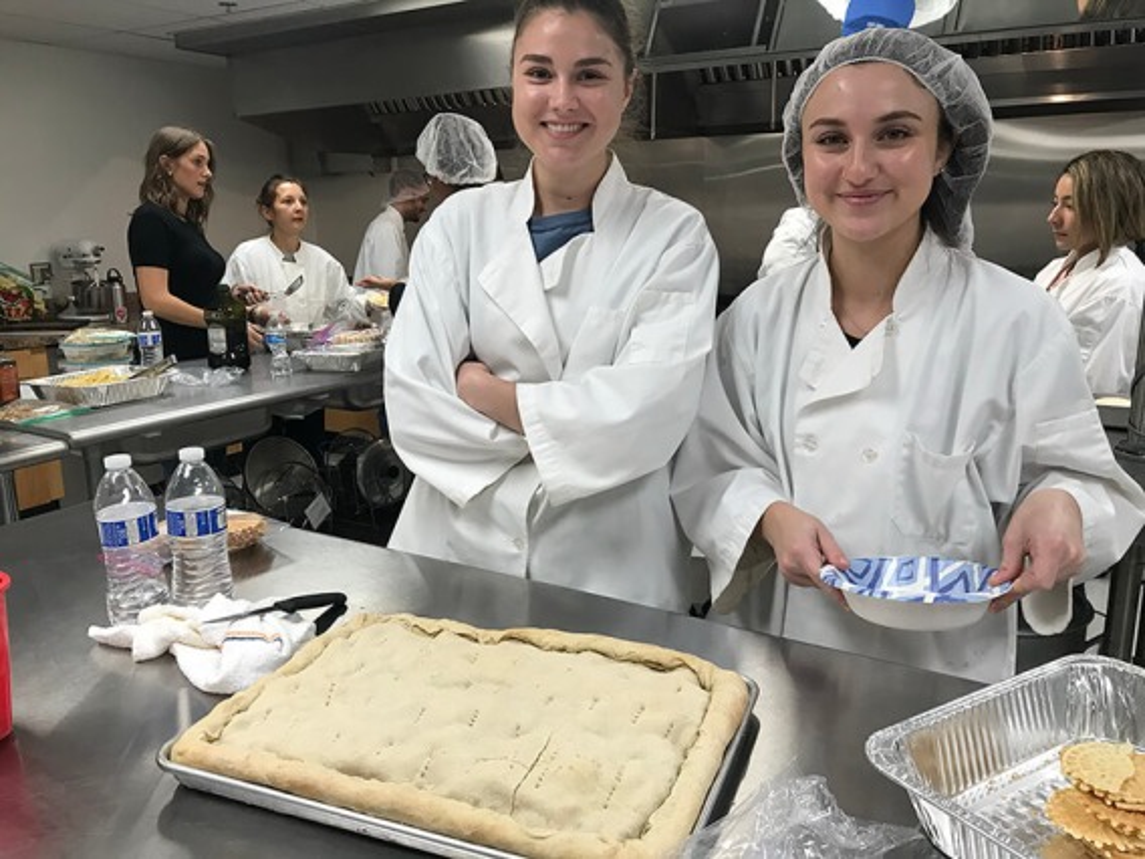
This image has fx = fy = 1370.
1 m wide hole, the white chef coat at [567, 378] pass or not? yep
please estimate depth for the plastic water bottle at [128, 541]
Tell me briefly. Around 1.66 m.
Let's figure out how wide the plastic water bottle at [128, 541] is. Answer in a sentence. It's about 0.07 m across.
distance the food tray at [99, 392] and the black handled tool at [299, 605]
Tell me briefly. Approximately 1.53 m.
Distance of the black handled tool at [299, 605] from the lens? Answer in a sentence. The black handled tool at [299, 605] sits about 1.64 m away.
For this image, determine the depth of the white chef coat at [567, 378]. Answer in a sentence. The depth is 1.96 m.
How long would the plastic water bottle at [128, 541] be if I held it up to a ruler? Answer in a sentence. It comes to about 0.21 m.
